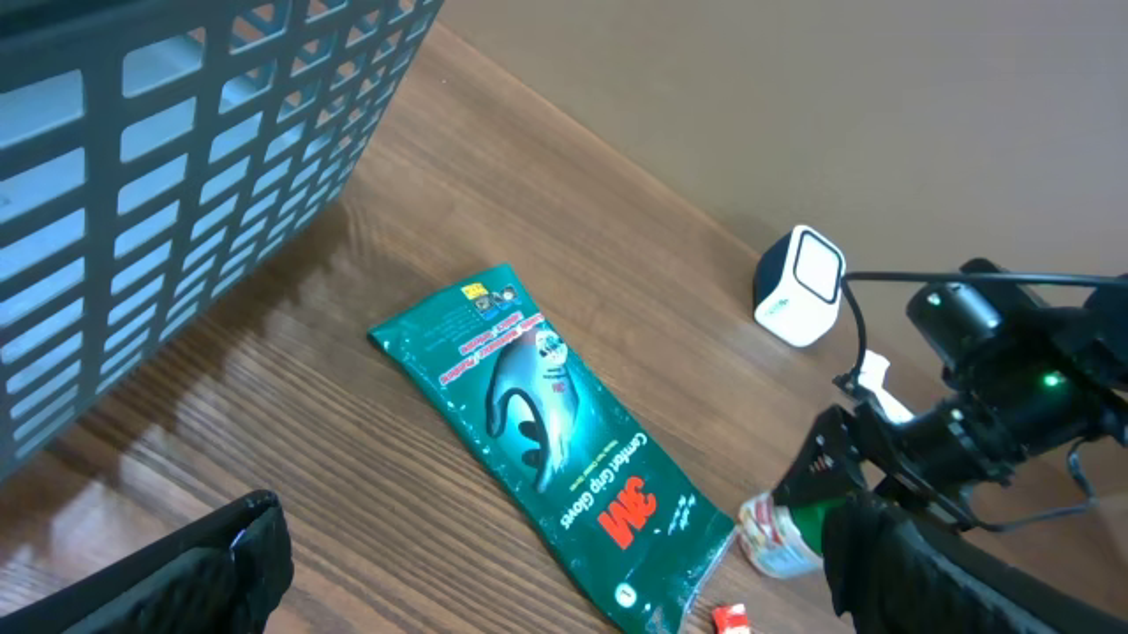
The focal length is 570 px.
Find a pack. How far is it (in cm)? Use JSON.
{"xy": [637, 534], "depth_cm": 41.0}
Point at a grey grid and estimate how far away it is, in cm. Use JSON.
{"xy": [83, 353], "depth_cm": 23.6}
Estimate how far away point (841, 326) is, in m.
0.799
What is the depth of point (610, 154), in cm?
73.5
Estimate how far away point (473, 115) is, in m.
0.622
